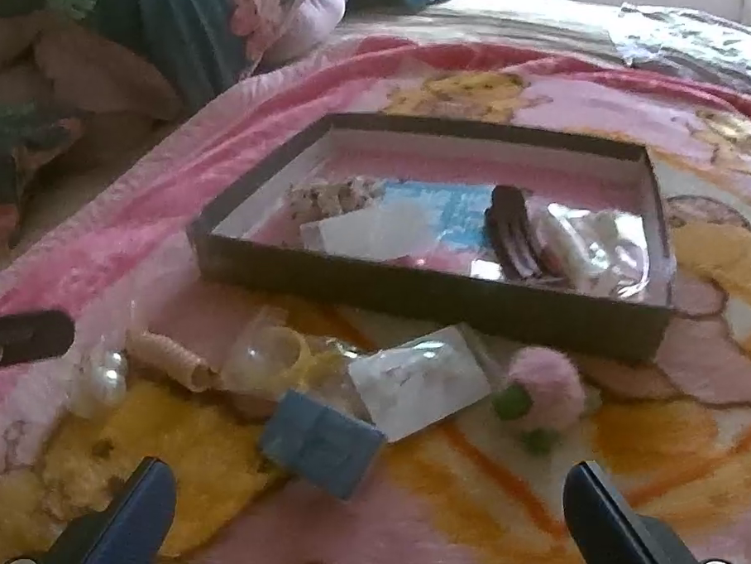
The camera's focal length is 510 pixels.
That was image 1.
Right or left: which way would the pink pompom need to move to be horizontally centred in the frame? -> left
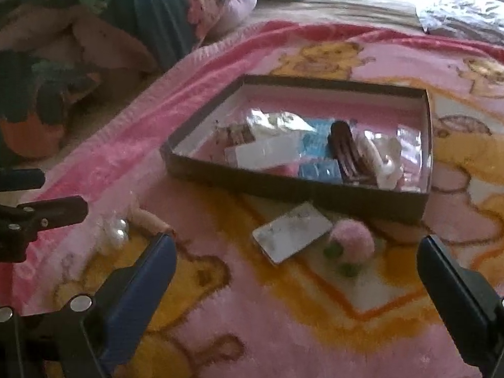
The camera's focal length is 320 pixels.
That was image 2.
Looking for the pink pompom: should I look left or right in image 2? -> right
